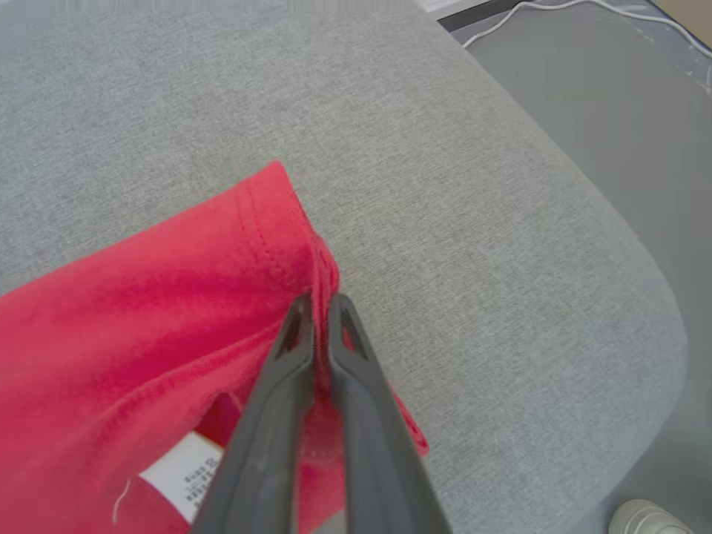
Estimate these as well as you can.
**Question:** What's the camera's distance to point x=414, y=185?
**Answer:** It's about 19.3 cm away.

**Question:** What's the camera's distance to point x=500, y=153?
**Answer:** It's about 20.9 cm away.

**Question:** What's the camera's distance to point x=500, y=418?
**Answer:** It's about 15.5 cm away.

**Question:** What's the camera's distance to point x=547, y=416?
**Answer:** It's about 15.7 cm away.

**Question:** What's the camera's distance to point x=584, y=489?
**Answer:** It's about 14.8 cm away.

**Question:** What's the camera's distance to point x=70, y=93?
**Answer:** It's about 19.4 cm away.

